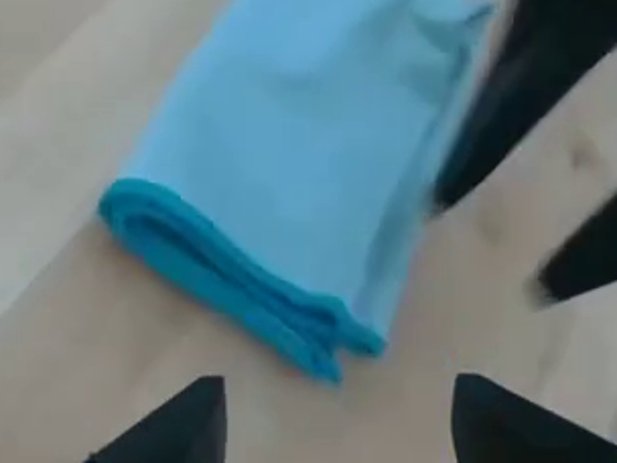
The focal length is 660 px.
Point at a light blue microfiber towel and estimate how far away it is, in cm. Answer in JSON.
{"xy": [266, 200], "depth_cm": 23.9}
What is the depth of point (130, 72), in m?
0.24
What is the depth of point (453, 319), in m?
0.28
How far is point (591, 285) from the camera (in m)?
0.18
